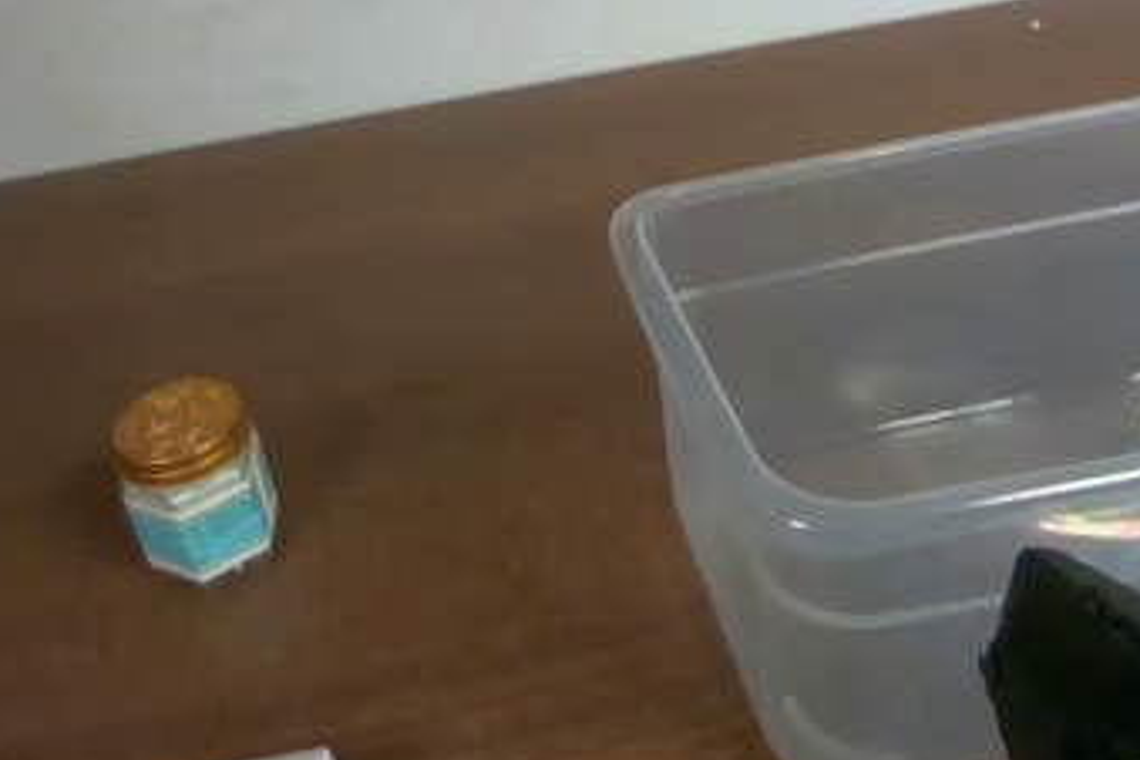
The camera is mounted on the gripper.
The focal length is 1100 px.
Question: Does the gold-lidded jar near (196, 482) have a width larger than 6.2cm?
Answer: nope

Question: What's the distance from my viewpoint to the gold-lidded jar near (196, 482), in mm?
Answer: around 314mm

